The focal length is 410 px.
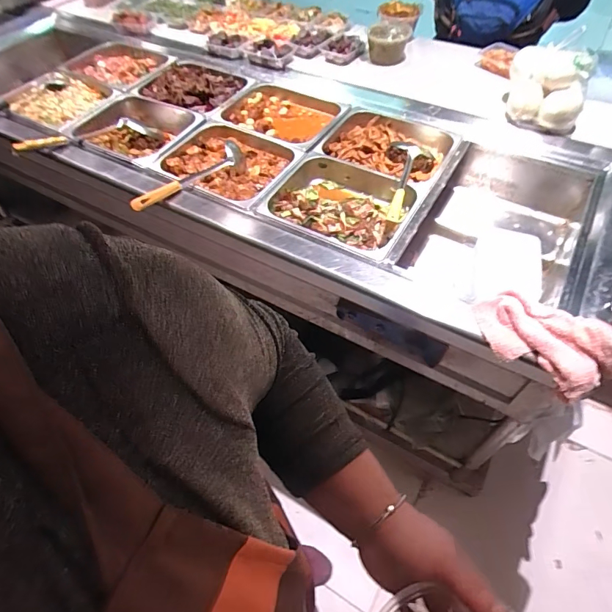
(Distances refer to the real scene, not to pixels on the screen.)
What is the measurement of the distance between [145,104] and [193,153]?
0.29 meters

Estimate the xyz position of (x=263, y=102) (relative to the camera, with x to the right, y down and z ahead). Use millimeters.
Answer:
(-121, -573, 1153)

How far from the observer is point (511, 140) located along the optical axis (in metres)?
1.08

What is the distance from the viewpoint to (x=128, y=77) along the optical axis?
1260mm

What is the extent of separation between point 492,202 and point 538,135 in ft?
0.64

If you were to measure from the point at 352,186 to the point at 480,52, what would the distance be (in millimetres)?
669

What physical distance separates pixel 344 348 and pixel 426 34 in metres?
1.18

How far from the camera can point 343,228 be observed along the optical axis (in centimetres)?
92.5

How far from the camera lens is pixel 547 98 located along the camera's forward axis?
3.241 feet

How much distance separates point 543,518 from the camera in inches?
48.76

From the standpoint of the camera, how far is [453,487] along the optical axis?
132.0 cm

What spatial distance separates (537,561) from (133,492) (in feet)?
4.59

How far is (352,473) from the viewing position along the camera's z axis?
374 mm

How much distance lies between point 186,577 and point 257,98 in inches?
47.15

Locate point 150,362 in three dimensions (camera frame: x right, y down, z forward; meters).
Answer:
(-0.070, 0.025, 0.185)

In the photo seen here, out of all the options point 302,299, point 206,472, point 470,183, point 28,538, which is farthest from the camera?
point 470,183

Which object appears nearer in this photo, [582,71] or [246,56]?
[582,71]

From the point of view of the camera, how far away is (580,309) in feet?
2.43

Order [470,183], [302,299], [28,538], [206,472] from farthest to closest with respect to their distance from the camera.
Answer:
[470,183], [302,299], [206,472], [28,538]

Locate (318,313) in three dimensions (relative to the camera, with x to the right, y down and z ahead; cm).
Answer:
(3.0, 1.8, 95.8)

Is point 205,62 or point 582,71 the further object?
point 205,62

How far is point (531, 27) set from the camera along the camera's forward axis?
52.57 inches

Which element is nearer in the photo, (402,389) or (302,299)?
(302,299)
